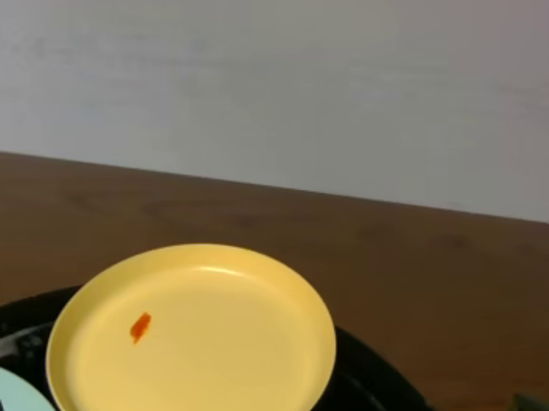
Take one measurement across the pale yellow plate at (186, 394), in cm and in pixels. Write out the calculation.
Real size ≈ 18.1 cm
Opposite edges: (47, 354), (334, 354)
Size in the image = 334 - 47 = 287 px
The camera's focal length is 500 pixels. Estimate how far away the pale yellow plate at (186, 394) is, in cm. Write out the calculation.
Distance from the camera = focal length · real size / size in the image = 500 · 18.1 / 287 = 31.5 cm
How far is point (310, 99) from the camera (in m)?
0.56
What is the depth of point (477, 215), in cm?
58.4
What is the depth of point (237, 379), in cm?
31.9
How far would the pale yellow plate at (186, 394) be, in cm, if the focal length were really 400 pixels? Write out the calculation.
Distance from the camera = focal length · real size / size in the image = 400 · 18.1 / 287 = 25.2 cm
